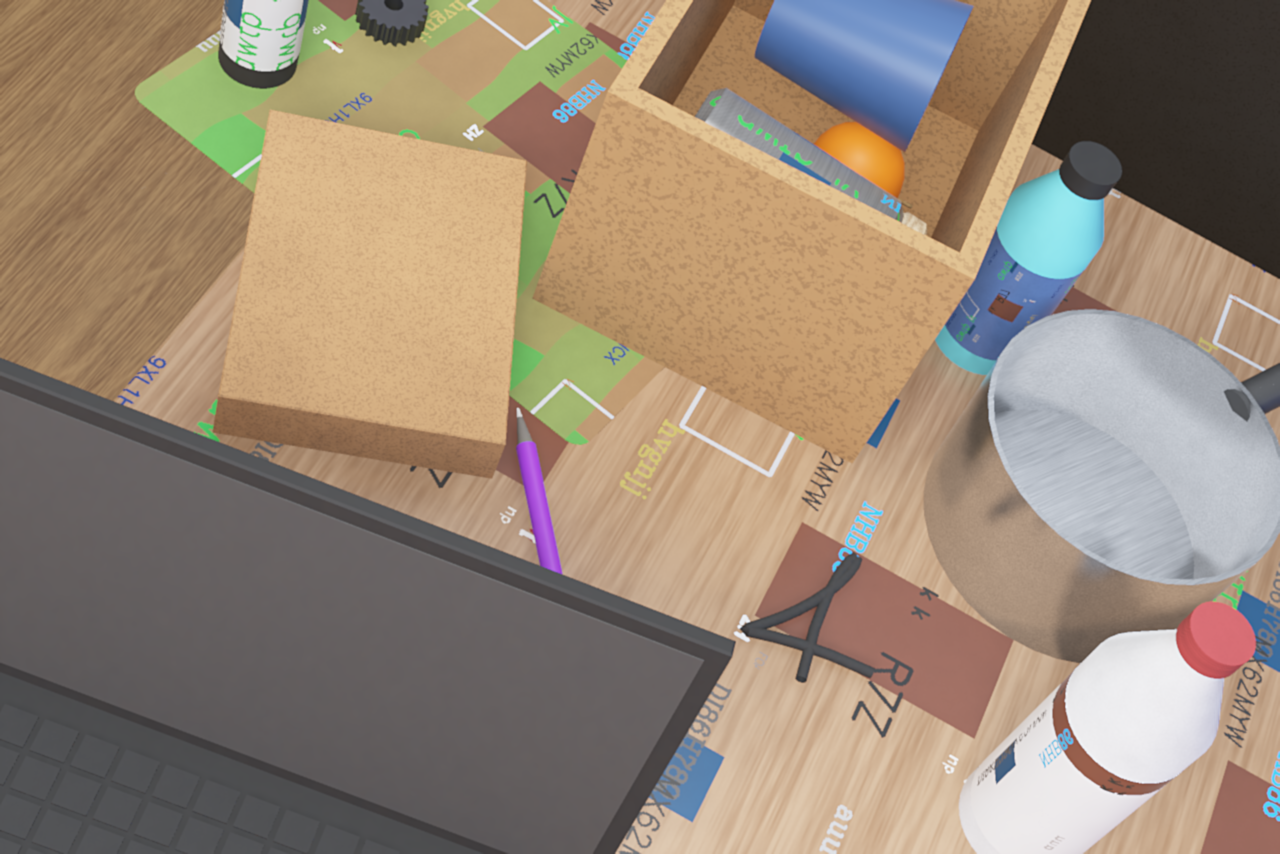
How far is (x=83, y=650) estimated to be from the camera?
2.770ft

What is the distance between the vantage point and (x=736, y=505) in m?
1.044

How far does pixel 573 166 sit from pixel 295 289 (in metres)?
0.216

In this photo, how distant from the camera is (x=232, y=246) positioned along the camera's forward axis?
220.6cm

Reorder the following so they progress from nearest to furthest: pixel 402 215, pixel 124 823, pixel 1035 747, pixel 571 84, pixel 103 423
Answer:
1. pixel 103 423
2. pixel 124 823
3. pixel 1035 747
4. pixel 402 215
5. pixel 571 84

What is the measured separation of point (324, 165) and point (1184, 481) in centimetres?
51.4

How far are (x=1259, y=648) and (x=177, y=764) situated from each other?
59.2 cm

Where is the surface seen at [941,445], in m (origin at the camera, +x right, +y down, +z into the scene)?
(0.168, 0.010, 1.086)

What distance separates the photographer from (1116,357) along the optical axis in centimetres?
109.0

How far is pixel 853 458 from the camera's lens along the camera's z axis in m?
1.076

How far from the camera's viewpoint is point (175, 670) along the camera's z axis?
33.02 inches

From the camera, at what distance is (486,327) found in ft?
3.347

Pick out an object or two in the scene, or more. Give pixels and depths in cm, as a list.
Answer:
- bottle (1032, 256): 105.7 cm

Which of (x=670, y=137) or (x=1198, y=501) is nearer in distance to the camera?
(x=670, y=137)

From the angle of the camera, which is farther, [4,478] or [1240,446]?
[1240,446]

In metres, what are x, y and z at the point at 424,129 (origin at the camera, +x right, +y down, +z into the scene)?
(-0.125, -0.173, 1.130)

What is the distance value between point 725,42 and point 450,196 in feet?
0.854

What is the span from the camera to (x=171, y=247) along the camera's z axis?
2183 mm
